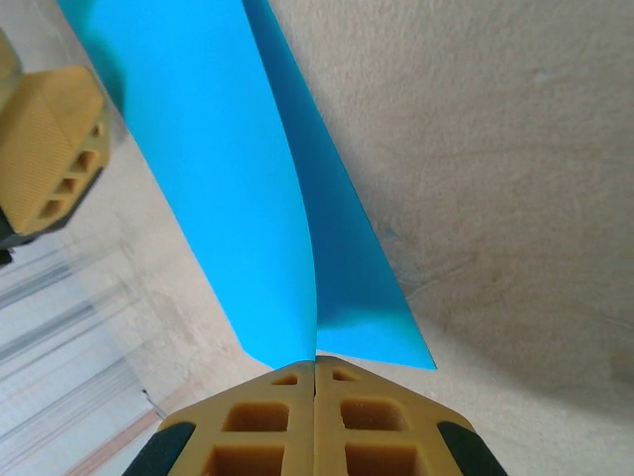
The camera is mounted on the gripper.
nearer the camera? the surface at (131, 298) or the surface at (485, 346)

The surface at (485, 346).

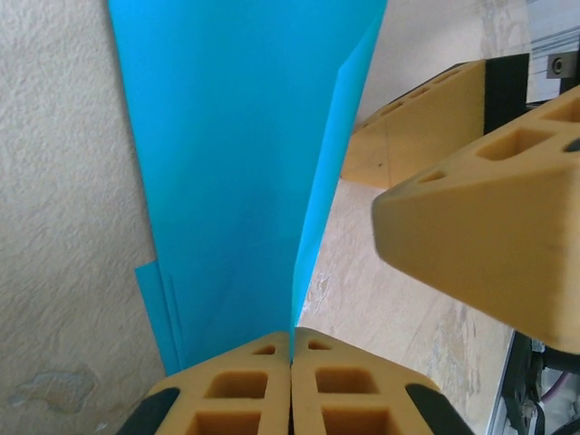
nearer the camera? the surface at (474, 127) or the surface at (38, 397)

The surface at (38, 397).

